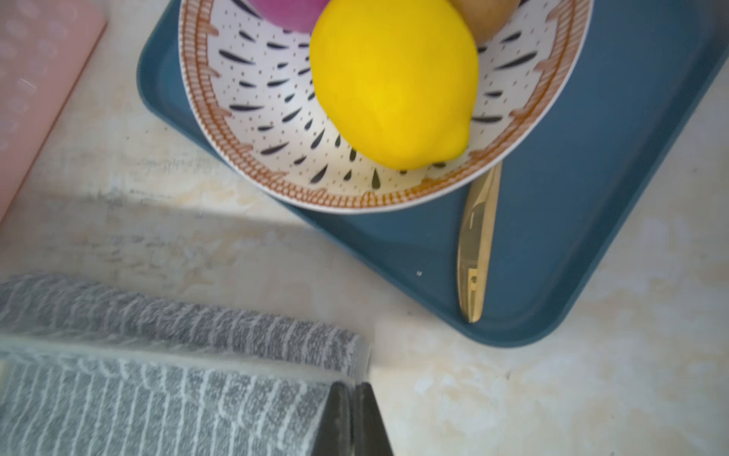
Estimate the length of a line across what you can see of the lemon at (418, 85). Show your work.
True size ~ 7.2 cm
Edges: (313, 85), (477, 85)
Apparent size = 477 - 313 = 164 px
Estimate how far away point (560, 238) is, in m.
0.14
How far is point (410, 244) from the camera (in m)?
0.15
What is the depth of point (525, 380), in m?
0.14
